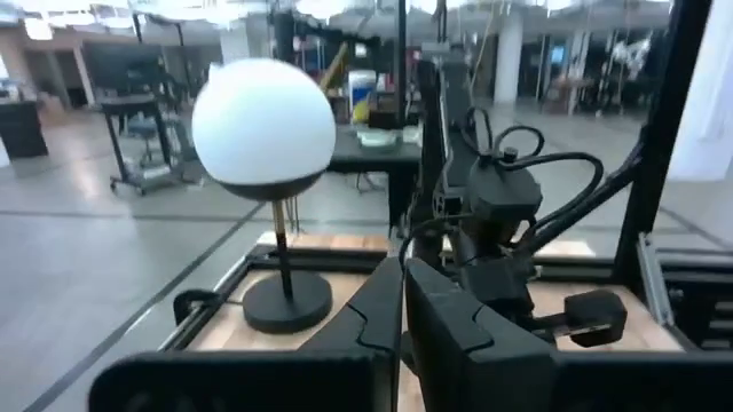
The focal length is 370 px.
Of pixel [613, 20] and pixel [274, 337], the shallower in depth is pixel [274, 337].
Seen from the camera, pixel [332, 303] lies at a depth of 0.66 metres.
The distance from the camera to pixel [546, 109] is 4.46 metres.
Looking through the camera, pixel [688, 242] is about 2.23 metres away.
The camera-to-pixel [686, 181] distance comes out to 3.13 metres.
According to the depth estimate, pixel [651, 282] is 0.62 metres from the camera.
